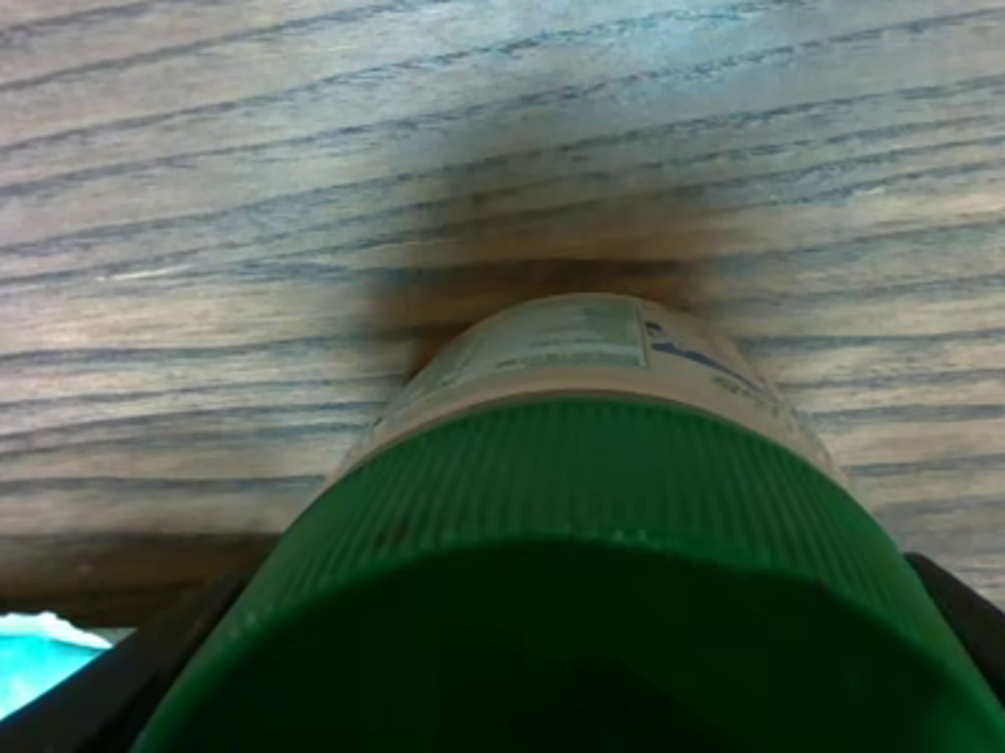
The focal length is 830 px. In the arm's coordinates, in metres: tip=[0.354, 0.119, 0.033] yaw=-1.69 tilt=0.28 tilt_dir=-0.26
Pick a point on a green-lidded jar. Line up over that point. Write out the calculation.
Green-lidded jar: at (586, 571)
Spot straight below the gripper: (589, 467)
Offset right in the picture ≈ -0.002 m
Offset up in the picture ≈ 0.024 m, after correcting for the viewing angle (in raw pixels, the point is below the landing spot)
Picture right, in the arm's axes = (cos(yaw), sin(yaw)) = (cos(-1.69), sin(-1.69)) = (-0.119, -0.993)
Picture up, in the arm's axes = (-sin(yaw), cos(yaw)) = (0.993, -0.119)
Move = offset right · picture right + offset up · picture up = -0.002 · (-0.119, -0.993) + 0.024 · (0.993, -0.119) = (0.024, -0.001) m
New position = tip + move = (0.354, 0.119) + (0.024, -0.001) = (0.378, 0.118) m
Length of the move = √(0.024² + (-0.001)²) = 0.024 m
Already lined up (within 0.02 m)? 0.024 ≥ 0.02, so no
